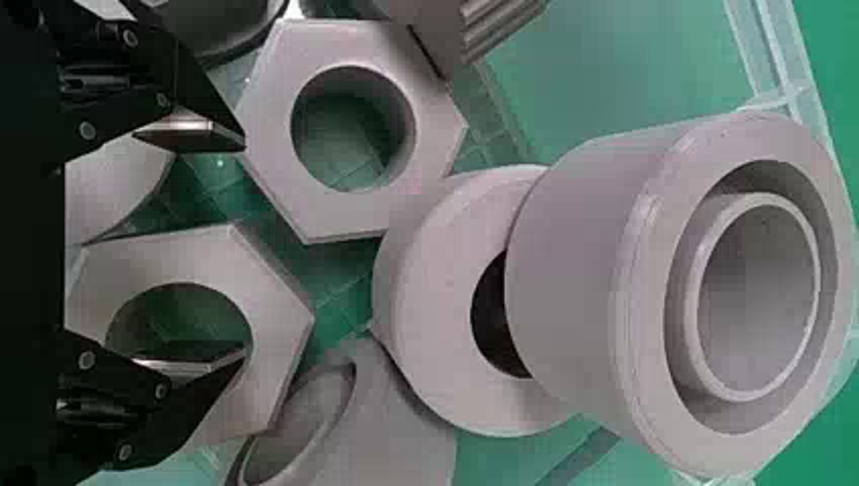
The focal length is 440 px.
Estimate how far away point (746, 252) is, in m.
0.133
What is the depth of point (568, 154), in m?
0.142
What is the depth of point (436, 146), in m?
0.189
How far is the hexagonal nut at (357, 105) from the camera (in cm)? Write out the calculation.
True size ≈ 8.7 cm
Edge pixels: (258, 185), (423, 54)
Apparent size = √((423 − 258)² + (185 − 54)²) = 211 px
Distance from the camera = focal length × true size / apparent size = 440 × 8.7 / 211 = 18.1 cm
